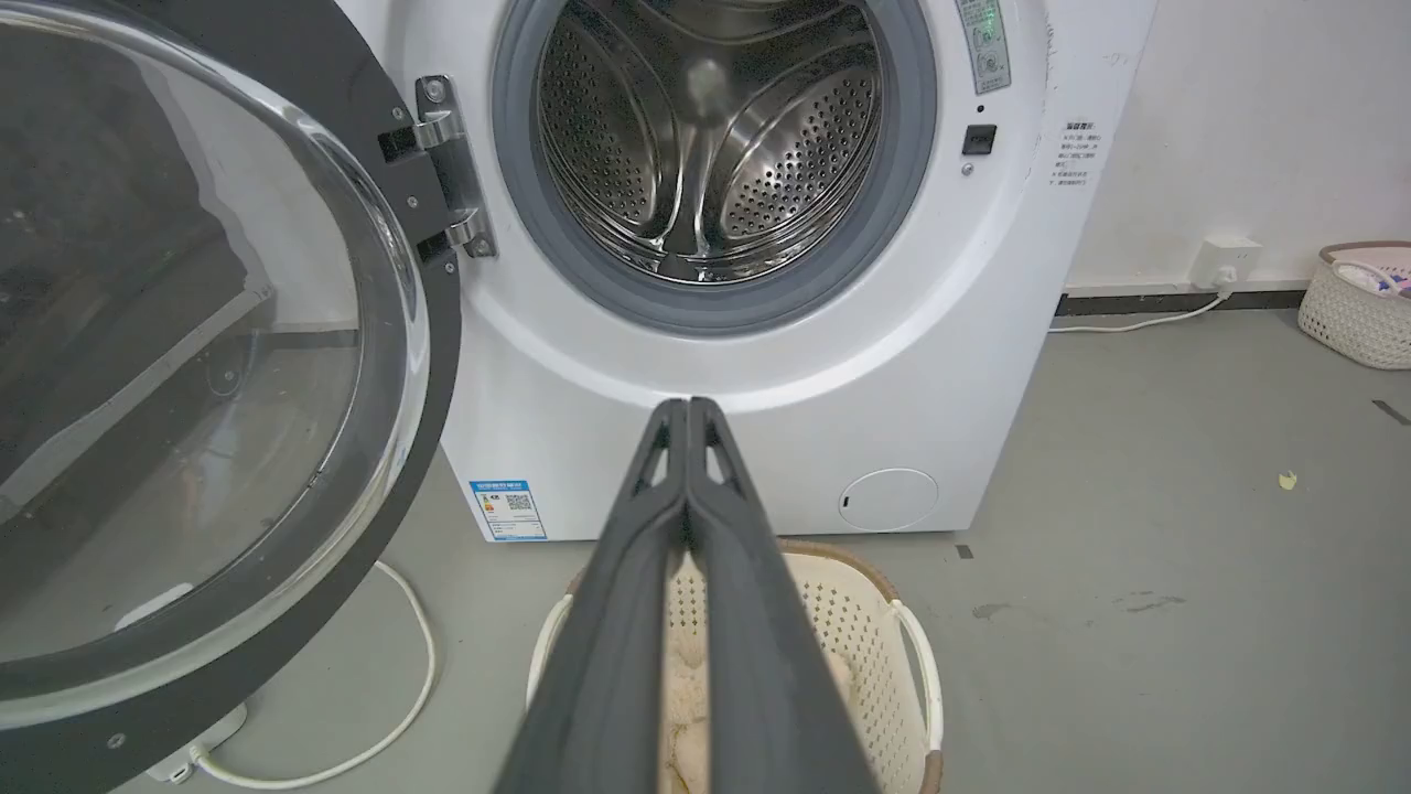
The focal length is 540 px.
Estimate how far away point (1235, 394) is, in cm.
84.7
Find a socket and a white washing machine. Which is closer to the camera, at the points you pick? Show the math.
Socket: at (1227, 257), depth ≈ 94.4 cm
White washing machine: at (825, 263), depth ≈ 47.2 cm
Depths: 47.2 < 94.4
Answer: white washing machine
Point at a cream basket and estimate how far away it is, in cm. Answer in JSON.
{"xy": [864, 621], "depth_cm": 49.4}
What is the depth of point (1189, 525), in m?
0.664
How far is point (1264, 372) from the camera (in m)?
0.882
